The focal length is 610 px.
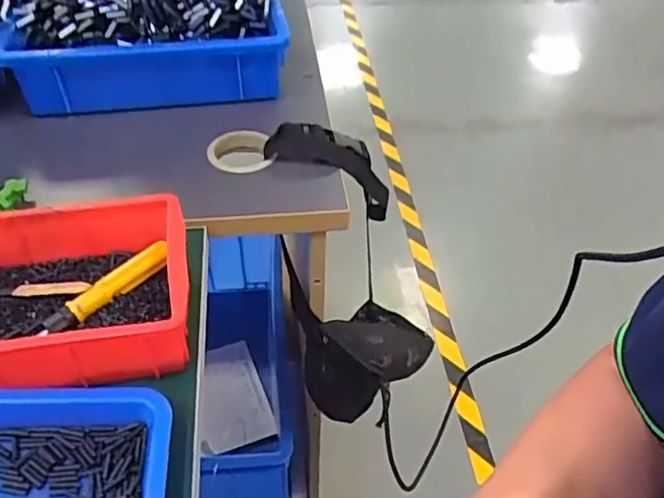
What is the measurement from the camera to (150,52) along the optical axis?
0.596 meters

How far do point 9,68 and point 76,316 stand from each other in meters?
0.299

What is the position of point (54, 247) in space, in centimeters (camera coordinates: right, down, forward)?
(-21.2, -0.1, 47.2)

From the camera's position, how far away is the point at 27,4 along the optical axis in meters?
0.626

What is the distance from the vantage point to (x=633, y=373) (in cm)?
36.0

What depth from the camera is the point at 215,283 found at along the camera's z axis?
1.308 metres

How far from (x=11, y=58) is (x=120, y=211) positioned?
0.791 feet

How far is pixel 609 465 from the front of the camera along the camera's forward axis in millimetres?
327

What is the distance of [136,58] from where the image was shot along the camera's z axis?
1.973ft

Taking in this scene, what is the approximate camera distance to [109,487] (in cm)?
36.0

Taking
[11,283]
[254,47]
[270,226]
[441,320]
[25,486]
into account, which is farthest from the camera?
[441,320]

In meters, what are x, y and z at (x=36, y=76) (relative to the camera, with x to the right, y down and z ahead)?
(-0.291, -0.170, 0.607)

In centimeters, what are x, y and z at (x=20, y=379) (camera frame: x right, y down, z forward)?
(-19.9, 8.4, 39.5)

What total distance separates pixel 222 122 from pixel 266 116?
53 mm

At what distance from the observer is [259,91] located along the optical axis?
71.9cm

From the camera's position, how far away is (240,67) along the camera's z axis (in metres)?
0.655

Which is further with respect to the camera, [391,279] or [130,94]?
[391,279]

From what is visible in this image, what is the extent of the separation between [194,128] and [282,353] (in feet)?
1.913

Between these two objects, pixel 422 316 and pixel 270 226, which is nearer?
pixel 270 226

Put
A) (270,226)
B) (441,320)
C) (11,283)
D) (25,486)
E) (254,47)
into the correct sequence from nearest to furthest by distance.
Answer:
(25,486), (11,283), (270,226), (254,47), (441,320)

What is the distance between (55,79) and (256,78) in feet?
0.675

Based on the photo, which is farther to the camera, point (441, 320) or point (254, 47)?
point (441, 320)

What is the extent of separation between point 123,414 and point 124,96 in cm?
37.4
